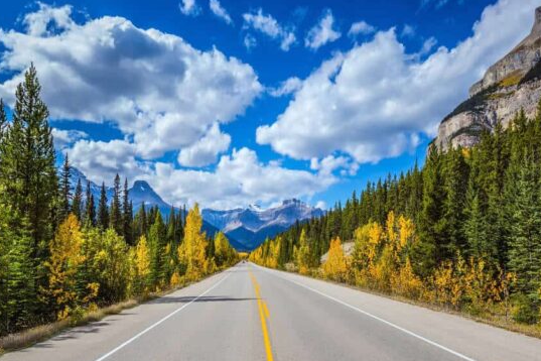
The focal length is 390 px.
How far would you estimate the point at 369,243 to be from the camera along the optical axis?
48.5 meters

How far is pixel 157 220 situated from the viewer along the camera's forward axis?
74.6m

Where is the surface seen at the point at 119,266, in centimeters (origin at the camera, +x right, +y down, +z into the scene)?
(-1135, 646, 2894)

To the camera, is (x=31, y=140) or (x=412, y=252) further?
(x=412, y=252)

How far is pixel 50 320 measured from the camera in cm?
1945

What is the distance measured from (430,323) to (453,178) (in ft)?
111

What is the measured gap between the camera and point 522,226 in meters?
34.2

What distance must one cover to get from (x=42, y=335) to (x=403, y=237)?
136 feet

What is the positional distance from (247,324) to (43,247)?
515 inches

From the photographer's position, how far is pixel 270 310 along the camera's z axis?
59.4ft

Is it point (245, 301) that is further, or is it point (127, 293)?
point (127, 293)

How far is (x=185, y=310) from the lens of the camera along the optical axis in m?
18.7

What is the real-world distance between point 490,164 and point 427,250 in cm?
4436

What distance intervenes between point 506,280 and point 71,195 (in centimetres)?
4600

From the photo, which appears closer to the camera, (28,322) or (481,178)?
(28,322)

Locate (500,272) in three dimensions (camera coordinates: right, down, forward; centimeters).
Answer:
(2325, 935, 4008)

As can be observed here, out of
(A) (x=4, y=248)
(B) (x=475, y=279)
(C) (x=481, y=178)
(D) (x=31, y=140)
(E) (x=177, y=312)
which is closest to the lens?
(A) (x=4, y=248)

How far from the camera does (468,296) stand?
104 feet

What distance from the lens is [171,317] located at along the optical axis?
1623 centimetres

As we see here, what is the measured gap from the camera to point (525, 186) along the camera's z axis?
3653 centimetres

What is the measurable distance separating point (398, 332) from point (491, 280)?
32.0 meters

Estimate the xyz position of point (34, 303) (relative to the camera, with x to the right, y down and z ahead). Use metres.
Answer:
(-11.95, 6.20, 19.48)

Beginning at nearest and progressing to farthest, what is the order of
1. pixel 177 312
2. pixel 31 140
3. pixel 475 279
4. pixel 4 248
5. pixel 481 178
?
pixel 4 248, pixel 177 312, pixel 31 140, pixel 475 279, pixel 481 178
